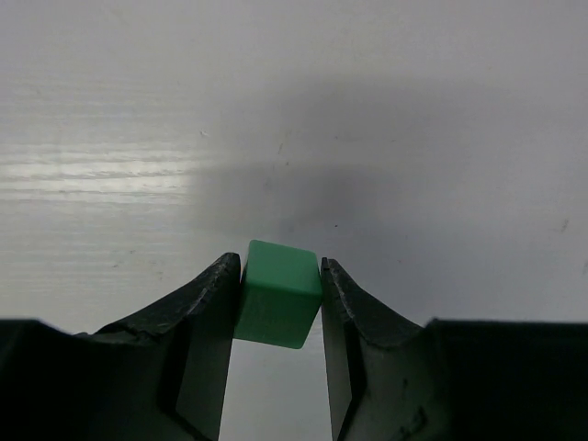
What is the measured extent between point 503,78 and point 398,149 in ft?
0.247

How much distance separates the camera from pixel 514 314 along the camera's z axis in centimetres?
23.9

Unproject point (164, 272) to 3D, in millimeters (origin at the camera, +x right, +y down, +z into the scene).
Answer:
(-70, 26, 194)

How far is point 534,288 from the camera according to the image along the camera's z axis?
0.238 m

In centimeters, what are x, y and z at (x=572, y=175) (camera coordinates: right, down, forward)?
(17.7, -3.1, 22.7)

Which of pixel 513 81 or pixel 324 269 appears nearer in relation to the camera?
pixel 324 269

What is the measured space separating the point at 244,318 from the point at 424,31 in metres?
0.176

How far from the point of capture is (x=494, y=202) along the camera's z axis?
221 millimetres

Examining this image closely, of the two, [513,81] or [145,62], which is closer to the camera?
[145,62]

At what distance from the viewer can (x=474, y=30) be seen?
19.8cm

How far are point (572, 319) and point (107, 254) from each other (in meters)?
0.302

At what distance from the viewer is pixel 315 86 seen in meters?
0.190

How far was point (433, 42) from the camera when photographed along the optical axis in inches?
7.71

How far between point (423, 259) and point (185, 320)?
17.3 centimetres

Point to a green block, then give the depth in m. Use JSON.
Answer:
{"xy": [277, 292], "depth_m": 0.130}

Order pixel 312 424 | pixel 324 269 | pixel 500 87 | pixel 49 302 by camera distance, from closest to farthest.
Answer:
pixel 324 269 → pixel 49 302 → pixel 500 87 → pixel 312 424

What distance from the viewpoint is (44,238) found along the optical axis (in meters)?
0.181

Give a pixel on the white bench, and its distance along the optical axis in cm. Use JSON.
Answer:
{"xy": [413, 138], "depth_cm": 20.4}

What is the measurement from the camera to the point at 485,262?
8.95 inches
